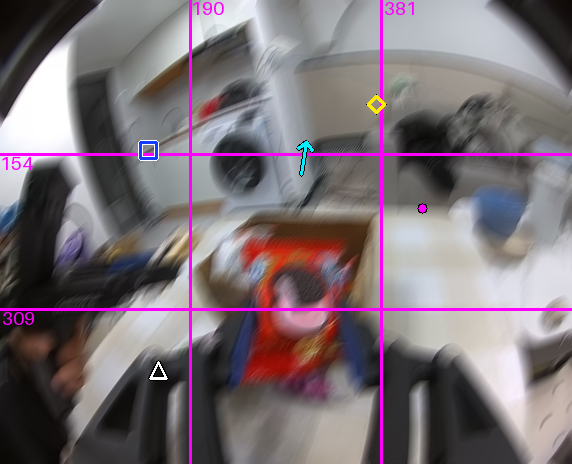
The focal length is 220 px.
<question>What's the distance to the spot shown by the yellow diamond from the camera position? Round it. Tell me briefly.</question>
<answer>I'd estimate 190 centimeters.</answer>
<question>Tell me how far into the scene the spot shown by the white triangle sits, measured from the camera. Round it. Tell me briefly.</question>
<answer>The spot shown by the white triangle sits about 6 centimeters away.</answer>
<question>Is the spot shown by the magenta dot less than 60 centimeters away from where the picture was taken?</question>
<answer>nope</answer>
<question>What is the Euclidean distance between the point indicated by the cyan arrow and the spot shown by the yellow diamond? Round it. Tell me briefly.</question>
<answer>93 centimeters or so.</answer>
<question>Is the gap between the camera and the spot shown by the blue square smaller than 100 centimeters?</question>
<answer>nope</answer>
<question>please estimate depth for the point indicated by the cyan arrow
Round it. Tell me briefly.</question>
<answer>Maybe 206 centimeters.</answer>
